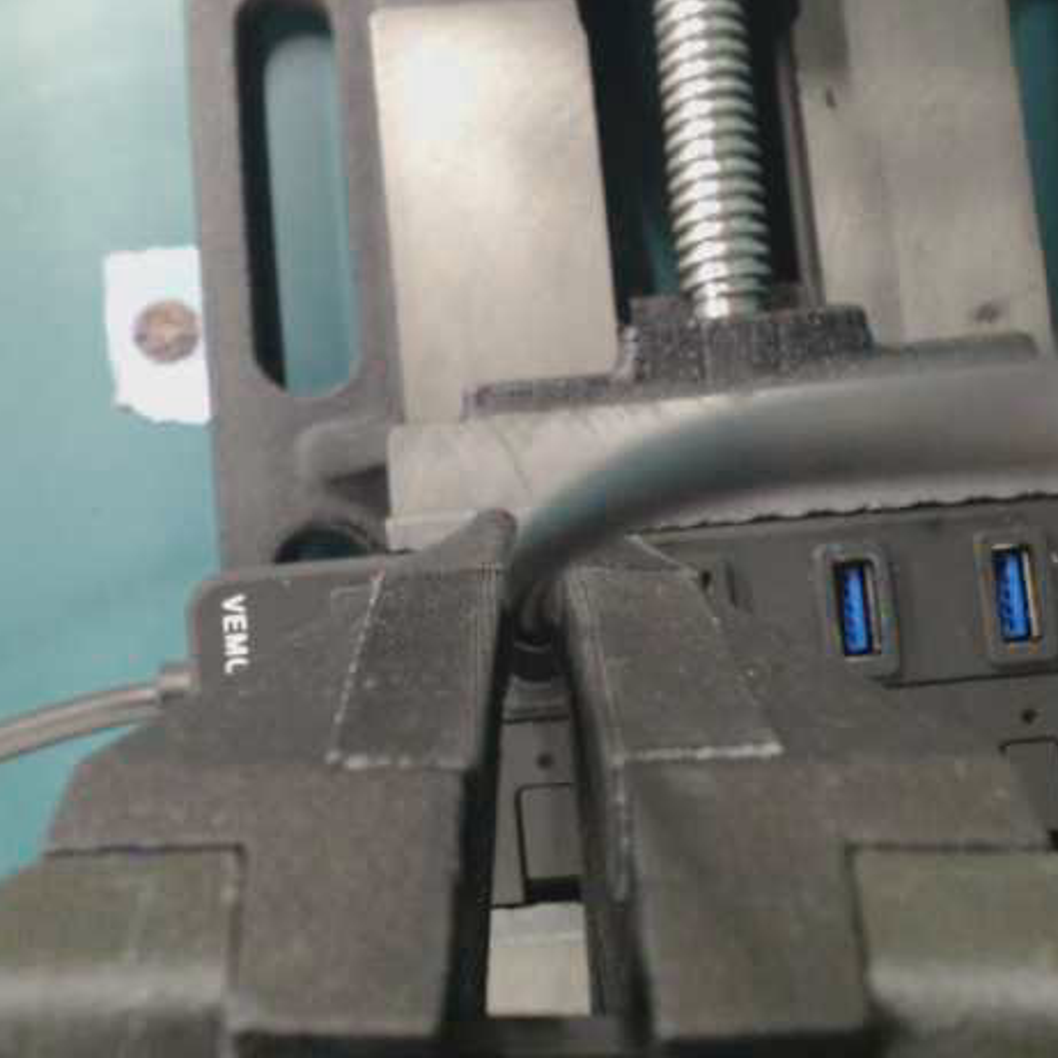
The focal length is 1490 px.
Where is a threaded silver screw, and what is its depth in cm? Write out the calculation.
Pixel: (712, 152)
Endpoints: (665, 140), (757, 131)
Apparent size = √((757 - 665)² + (140 - 131)²) = 92 px
True size ≈ 1.3 cm
Depth = focal length × true size / apparent size = 1490 × 1.3 / 92 = 21.1 cm
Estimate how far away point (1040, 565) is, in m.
0.191
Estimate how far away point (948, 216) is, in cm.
22.4
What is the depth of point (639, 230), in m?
0.247
